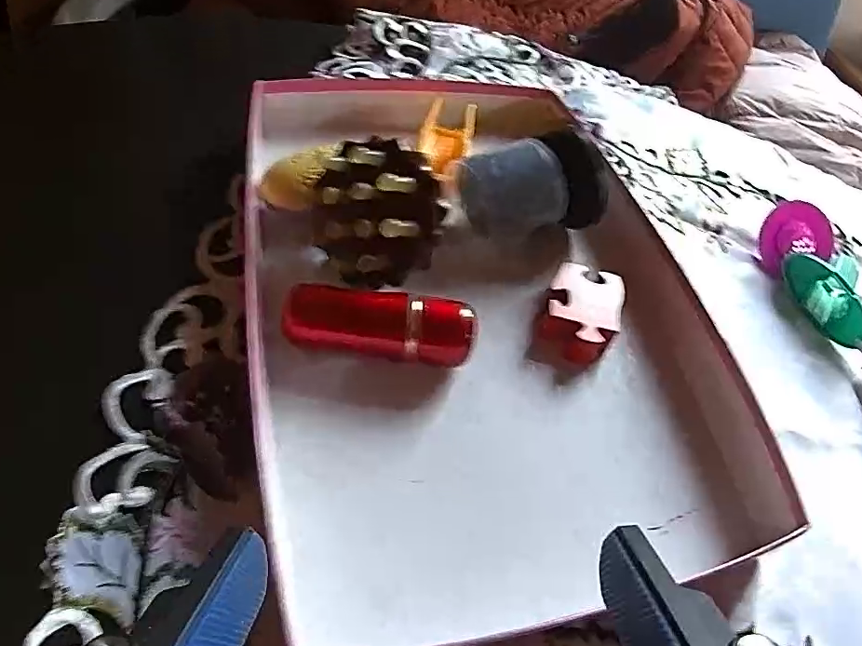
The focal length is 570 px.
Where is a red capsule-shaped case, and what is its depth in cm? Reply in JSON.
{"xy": [379, 324], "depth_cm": 21.0}
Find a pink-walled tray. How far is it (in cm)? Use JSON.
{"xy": [745, 398], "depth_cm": 21.5}
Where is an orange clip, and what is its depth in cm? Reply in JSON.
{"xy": [447, 133], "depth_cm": 28.2}
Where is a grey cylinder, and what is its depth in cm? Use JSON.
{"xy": [521, 184], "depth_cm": 25.1}
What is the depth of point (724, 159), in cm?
41.0
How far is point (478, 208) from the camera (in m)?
0.255
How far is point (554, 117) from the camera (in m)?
0.332
